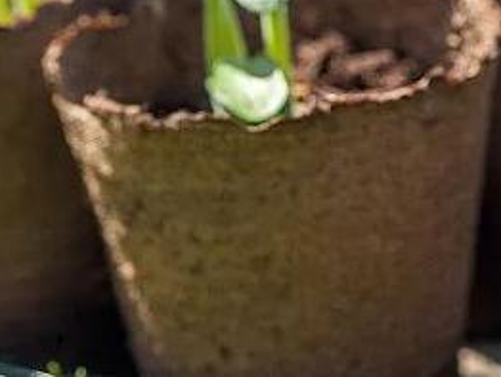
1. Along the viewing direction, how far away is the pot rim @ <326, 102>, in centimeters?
I'd estimate 44.9 cm.
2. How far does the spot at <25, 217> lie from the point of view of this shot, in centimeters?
Roughly 49.7 cm from the viewpoint.
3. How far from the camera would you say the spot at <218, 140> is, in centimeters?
That's 44.8 cm.
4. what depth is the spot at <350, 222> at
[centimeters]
46.1 cm or so.
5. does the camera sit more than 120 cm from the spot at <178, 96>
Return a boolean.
False
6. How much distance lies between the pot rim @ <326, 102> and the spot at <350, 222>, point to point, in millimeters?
Roughly 24 mm in a straight line.
